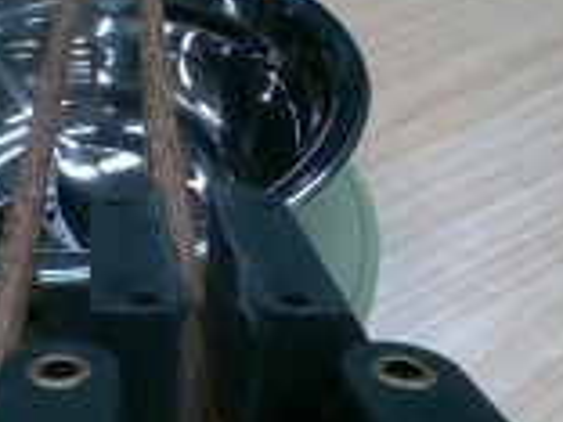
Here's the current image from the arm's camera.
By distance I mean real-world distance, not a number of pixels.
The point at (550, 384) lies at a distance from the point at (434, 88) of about 12 cm.
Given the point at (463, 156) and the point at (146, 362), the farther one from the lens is the point at (463, 156).
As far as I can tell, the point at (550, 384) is 20 cm from the camera.
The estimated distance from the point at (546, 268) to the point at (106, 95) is 13 cm.
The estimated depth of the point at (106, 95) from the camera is 23 cm.
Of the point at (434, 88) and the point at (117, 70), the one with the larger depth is the point at (434, 88).
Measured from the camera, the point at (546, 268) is 22 cm away.
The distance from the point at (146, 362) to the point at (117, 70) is 16 cm.
